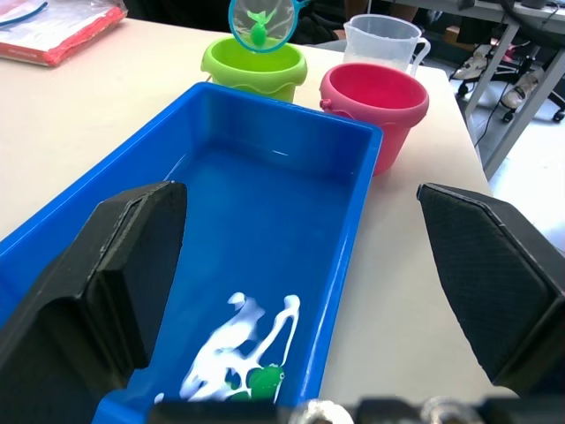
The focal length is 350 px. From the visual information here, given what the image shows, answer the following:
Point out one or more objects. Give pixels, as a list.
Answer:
- clear cup (383,41)

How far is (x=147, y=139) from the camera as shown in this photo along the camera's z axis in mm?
271

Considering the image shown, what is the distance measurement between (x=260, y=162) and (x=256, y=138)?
2.5 centimetres

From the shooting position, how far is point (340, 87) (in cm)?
36.6

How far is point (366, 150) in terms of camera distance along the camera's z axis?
0.898ft

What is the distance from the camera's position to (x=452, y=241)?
0.264ft

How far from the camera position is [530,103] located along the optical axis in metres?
1.127

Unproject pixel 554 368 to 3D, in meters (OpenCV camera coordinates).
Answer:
(0.046, 0.026, 0.057)

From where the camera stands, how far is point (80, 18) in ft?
1.843

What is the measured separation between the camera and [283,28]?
34.3 centimetres

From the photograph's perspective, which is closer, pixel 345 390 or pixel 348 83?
pixel 345 390

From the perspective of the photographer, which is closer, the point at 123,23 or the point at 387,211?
the point at 387,211

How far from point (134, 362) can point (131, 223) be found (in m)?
0.028

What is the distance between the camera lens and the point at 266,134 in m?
0.340

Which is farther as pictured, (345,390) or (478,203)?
(345,390)

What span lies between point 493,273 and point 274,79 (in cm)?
31.1

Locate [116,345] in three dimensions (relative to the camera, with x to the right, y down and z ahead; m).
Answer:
(-0.029, 0.024, 0.062)
